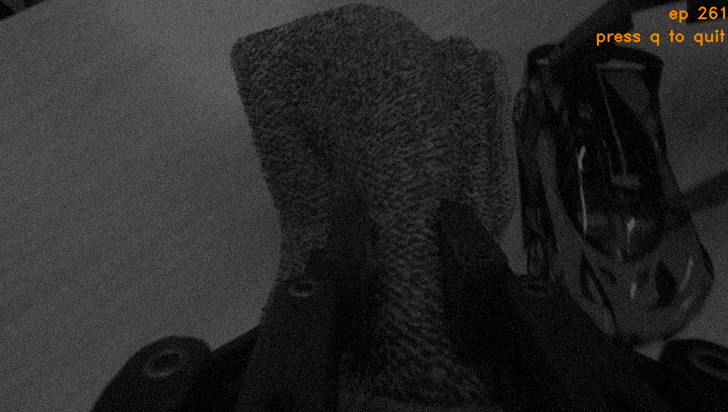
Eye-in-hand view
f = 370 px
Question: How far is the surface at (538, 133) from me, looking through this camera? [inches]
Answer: About 7.2 inches.

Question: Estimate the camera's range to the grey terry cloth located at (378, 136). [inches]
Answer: About 3.6 inches.

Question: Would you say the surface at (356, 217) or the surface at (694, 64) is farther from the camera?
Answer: The surface at (694, 64).

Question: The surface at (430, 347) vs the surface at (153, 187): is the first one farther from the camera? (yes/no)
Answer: No.

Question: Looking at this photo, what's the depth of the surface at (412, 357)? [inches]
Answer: About 3.1 inches.

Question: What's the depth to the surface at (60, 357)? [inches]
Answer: About 6.4 inches.

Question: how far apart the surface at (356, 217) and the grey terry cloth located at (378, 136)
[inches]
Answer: About 0.8 inches.

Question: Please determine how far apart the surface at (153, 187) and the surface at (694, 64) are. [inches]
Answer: About 13.3 inches.

